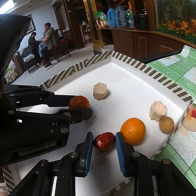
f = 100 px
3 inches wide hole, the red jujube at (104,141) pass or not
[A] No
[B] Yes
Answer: [B]
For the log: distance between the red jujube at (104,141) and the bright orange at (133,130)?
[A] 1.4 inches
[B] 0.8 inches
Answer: [A]
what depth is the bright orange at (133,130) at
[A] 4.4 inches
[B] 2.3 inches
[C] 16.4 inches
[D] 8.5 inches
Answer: [A]
